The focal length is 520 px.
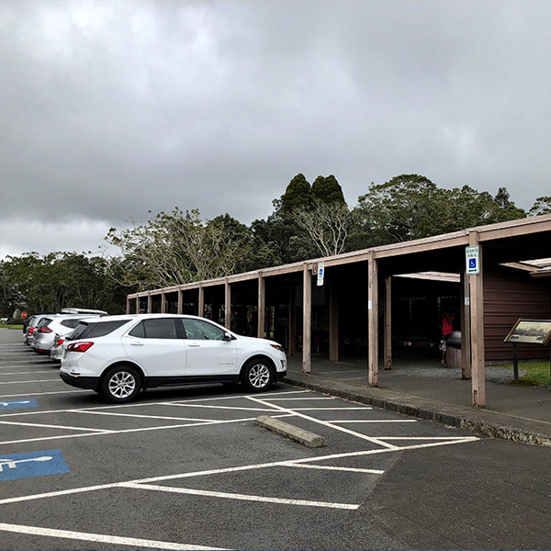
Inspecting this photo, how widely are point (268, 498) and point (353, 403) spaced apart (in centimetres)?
538

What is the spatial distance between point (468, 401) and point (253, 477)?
5277 millimetres

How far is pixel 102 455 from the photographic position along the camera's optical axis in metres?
5.99

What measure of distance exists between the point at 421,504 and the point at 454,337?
468 inches

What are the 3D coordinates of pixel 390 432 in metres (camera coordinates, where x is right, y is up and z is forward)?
(1.61, -2.19, 7.23)

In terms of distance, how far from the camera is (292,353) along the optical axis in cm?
1978

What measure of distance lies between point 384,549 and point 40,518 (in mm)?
2663

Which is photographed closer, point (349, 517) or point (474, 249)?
point (349, 517)

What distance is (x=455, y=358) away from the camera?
14688 mm

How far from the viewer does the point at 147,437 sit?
22.5ft

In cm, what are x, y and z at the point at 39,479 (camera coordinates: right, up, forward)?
(-232, -200, 508)

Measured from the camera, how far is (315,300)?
70.0 ft

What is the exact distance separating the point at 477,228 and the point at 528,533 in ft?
18.2

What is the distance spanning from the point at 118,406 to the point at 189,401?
51.6 inches

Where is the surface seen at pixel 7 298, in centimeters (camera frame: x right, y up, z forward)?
(-3318, -290, 6425)

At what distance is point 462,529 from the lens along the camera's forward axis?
3.92 meters

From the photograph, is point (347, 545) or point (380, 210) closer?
point (347, 545)

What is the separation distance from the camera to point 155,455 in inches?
236

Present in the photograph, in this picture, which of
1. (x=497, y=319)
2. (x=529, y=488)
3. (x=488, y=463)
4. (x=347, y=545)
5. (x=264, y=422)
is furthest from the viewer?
(x=497, y=319)

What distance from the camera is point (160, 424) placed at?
25.2 feet

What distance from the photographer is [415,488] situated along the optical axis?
4.82 m

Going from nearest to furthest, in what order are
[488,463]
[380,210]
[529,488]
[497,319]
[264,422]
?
[529,488], [488,463], [264,422], [497,319], [380,210]

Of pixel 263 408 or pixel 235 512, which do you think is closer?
pixel 235 512
